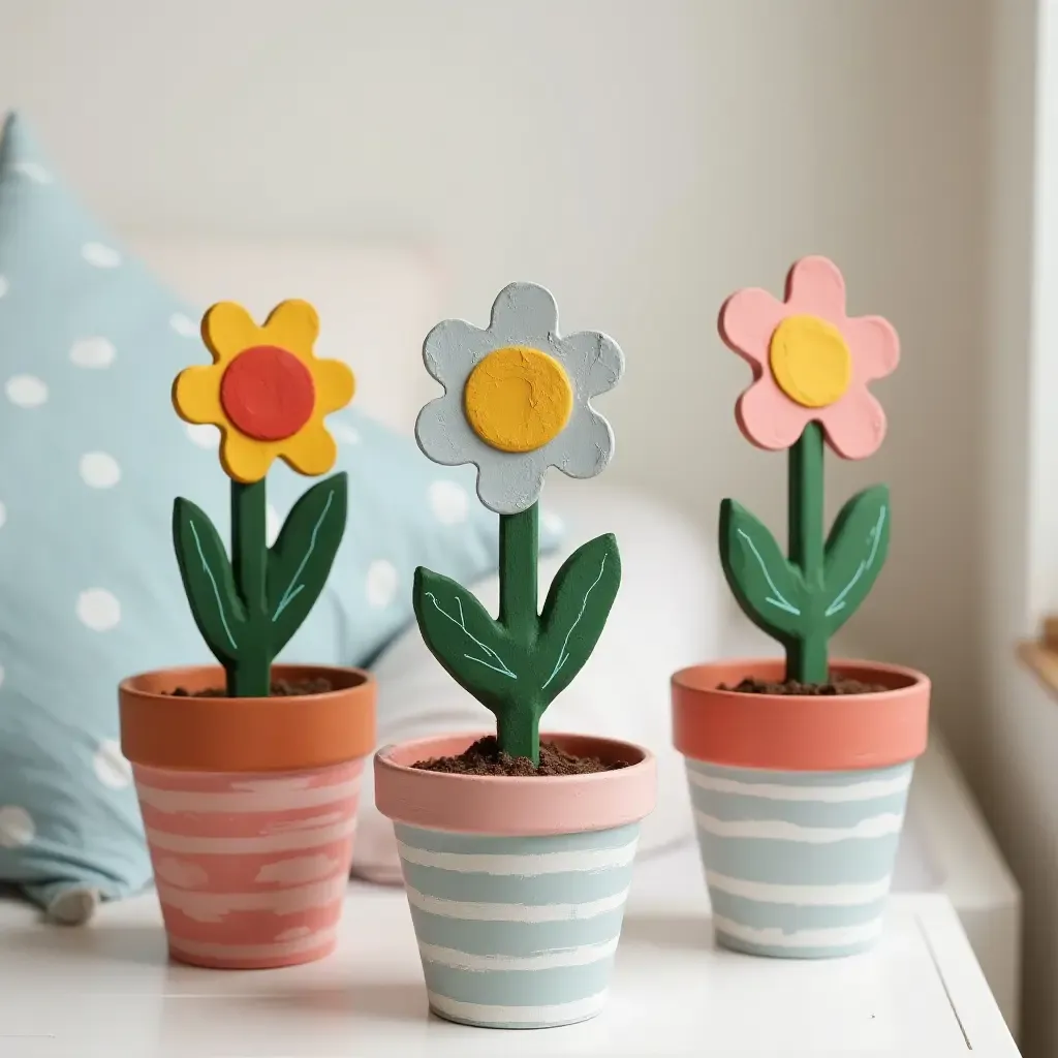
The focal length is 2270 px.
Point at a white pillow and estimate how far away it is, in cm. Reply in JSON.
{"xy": [614, 674], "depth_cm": 98.6}
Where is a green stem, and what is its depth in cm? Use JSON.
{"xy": [807, 554], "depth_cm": 81.7}
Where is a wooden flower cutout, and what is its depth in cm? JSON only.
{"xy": [810, 361], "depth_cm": 81.7}
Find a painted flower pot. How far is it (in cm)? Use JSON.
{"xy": [248, 809], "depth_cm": 79.1}
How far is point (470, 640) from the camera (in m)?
0.747
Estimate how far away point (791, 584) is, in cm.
81.2
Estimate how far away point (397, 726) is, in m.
0.931
